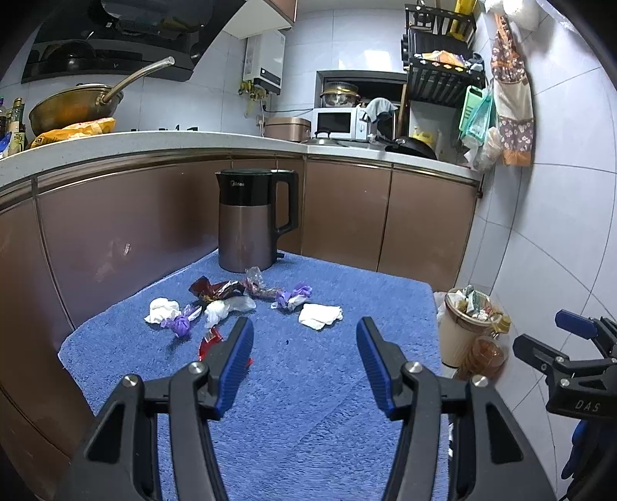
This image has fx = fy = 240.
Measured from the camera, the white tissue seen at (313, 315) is 40 cm away.
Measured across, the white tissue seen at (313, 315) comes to 7 cm.
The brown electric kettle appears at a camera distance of 53 cm.
